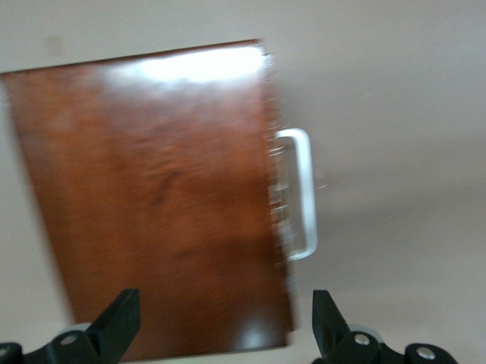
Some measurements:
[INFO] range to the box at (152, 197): 30.7 cm.
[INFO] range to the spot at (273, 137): 29.6 cm.
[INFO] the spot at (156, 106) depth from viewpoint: 28.6 cm.
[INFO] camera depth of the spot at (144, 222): 31.4 cm.
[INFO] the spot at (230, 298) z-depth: 33.5 cm.
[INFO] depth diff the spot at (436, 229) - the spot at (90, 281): 20.4 cm.
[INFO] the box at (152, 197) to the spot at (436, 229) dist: 50.9 cm.
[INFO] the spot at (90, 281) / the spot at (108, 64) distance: 23.5 cm.
